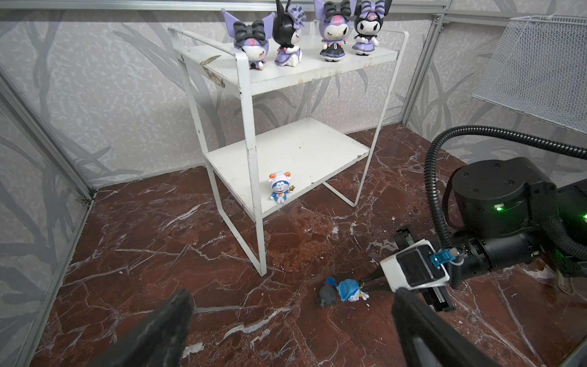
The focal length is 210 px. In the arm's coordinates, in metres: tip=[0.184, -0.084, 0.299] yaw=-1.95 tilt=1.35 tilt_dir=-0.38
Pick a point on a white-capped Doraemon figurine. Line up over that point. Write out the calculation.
White-capped Doraemon figurine: at (280, 179)
Spot straight below the gripper: below the image
Gap right in the image: about -0.012 m
Gap up in the image: about 0.195 m
Image right, in the arm's axes = (cos(yaw), sin(yaw)) = (cos(-1.95), sin(-1.95)) = (-0.370, -0.929)
Image up, in the arm's axes = (-sin(yaw), cos(yaw)) = (0.929, -0.370)
Move = gap right * image right + gap up * image up = -0.012 * (-0.370, -0.929) + 0.195 * (0.929, -0.370) = (0.186, -0.061) m
Target = tip + move = (0.184, -0.084) + (0.186, -0.061) = (0.370, -0.145) m
Length of the move = sqrt(0.186^2 + (-0.061)^2) = 0.196 m
Lined up before the move (within 0.02 m)? 0.196 >= 0.02, so no
